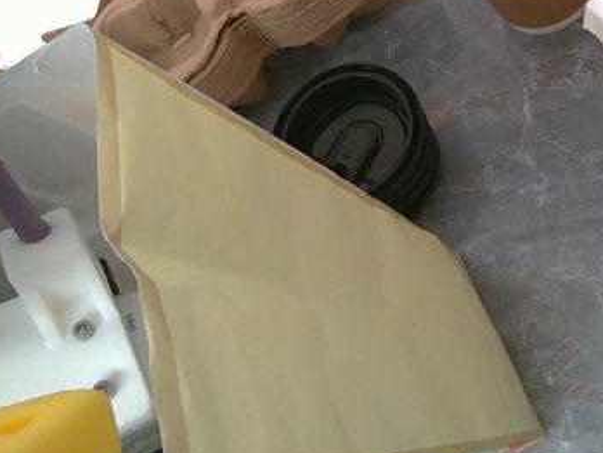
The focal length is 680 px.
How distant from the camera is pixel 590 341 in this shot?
33.5 centimetres

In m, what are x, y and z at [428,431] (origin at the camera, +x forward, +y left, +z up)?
(0.217, -0.041, -0.065)

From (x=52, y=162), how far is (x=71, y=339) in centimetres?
5.6

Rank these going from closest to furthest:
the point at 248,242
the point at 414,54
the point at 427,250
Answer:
the point at 248,242
the point at 427,250
the point at 414,54

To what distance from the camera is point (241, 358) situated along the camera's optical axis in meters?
0.154

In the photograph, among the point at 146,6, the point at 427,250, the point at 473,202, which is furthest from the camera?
the point at 146,6

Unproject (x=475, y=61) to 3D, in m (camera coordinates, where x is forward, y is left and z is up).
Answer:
(0.410, -0.109, 0.103)

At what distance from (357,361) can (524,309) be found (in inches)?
7.39

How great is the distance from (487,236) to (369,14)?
0.607 ft

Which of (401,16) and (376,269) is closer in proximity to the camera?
(376,269)

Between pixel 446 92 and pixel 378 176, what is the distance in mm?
84

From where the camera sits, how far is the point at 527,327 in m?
0.354

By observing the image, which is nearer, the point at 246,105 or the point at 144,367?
the point at 144,367

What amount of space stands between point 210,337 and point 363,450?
0.055 m

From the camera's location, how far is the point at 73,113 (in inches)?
8.22

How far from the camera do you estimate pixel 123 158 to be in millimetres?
155

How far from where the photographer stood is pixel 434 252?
337 mm

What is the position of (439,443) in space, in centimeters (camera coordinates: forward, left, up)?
(21.9, -4.4, -6.9)

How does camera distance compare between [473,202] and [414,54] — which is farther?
[414,54]

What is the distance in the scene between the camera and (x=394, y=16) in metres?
0.451

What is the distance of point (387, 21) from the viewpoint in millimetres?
454

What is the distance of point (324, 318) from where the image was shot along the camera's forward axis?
19.6 cm

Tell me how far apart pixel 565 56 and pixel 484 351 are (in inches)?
7.27
